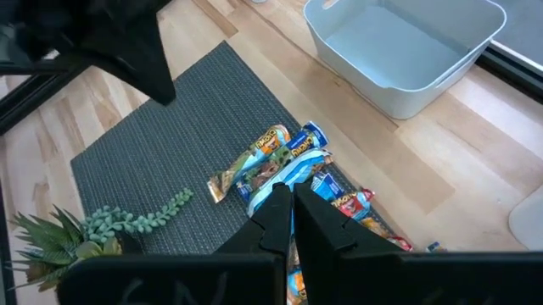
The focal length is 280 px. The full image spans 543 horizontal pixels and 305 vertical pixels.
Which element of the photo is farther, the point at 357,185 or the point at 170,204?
the point at 170,204

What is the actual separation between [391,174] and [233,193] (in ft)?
0.671

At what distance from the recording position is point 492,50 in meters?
0.335

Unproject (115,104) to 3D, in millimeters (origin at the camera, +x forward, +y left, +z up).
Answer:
(518, 290, 85)

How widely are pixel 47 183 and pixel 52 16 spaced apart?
44.4 centimetres

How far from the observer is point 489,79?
336 millimetres

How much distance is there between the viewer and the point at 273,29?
1.548 feet

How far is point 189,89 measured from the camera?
1.562ft

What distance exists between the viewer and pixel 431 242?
11.51 inches

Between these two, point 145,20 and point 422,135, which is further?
point 422,135

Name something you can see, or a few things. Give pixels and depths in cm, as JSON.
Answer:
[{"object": "white bin", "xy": [407, 51], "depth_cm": 37.9}]

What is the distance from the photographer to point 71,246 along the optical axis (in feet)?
1.049

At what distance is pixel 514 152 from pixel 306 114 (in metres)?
0.242

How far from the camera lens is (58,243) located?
12.42 inches

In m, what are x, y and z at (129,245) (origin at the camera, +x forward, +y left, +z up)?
(0.355, 0.182, -0.124)

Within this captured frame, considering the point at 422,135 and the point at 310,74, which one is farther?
the point at 310,74

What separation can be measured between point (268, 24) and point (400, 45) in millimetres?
221

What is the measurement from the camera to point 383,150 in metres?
0.343
